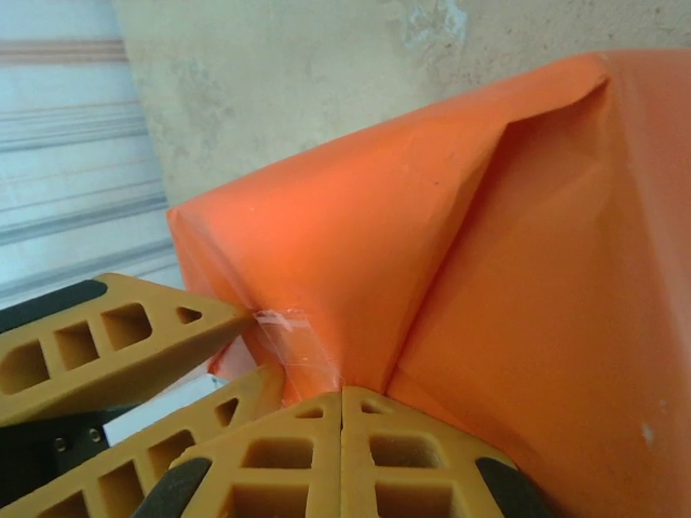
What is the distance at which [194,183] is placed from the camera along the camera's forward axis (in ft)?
1.766

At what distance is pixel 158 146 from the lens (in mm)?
605

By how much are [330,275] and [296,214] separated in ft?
0.049

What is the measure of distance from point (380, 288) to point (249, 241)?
0.041m

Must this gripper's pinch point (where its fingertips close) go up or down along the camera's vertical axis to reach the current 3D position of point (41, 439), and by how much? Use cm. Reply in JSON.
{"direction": "down", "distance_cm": 1.8}

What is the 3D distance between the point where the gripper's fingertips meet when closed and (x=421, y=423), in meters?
0.023

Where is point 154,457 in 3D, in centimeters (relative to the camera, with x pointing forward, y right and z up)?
(9.4, -4.2, -4.5)

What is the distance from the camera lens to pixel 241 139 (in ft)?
1.344

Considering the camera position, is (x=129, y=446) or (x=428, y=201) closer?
(x=428, y=201)

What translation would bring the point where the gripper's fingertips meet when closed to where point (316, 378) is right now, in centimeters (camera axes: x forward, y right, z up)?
(0.5, -0.7, 0.6)

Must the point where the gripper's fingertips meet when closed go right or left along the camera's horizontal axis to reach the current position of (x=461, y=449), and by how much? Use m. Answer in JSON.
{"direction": "right", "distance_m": 0.018}

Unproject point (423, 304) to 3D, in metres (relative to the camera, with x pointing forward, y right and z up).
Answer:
(0.071, 0.014, -0.008)

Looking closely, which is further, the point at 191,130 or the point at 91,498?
the point at 191,130

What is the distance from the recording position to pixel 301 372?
10.3 cm

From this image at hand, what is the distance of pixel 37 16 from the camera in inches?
21.83

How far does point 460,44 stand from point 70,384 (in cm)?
21.2

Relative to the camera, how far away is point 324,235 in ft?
0.268

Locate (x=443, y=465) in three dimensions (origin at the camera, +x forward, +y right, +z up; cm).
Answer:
(6.4, 1.5, -3.1)

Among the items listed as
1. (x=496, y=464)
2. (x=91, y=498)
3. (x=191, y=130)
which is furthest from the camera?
(x=191, y=130)

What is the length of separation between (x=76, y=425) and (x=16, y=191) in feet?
1.906

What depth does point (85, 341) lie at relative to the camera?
0.356 feet

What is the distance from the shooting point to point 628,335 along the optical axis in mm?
50

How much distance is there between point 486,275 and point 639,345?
0.020 m

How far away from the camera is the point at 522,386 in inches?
2.40

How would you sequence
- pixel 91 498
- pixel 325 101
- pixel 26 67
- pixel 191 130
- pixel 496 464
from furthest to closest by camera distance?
pixel 26 67 → pixel 191 130 → pixel 325 101 → pixel 91 498 → pixel 496 464

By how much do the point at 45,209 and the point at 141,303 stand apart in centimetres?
59.8

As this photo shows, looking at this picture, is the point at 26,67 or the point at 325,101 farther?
the point at 26,67
